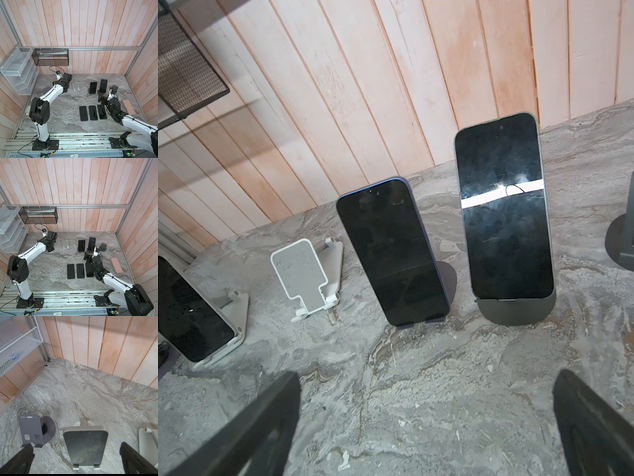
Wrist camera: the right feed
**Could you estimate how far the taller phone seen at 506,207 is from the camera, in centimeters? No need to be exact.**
Somewhere near 22 cm.

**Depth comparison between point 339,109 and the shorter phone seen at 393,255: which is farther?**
Point 339,109, it's more distant.

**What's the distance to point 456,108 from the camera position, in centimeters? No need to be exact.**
Close to 46 cm.

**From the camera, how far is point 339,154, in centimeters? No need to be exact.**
That's 55 cm.

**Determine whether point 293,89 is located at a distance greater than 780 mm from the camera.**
no

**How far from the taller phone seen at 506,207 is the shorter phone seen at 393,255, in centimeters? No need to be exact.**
Close to 11 cm.

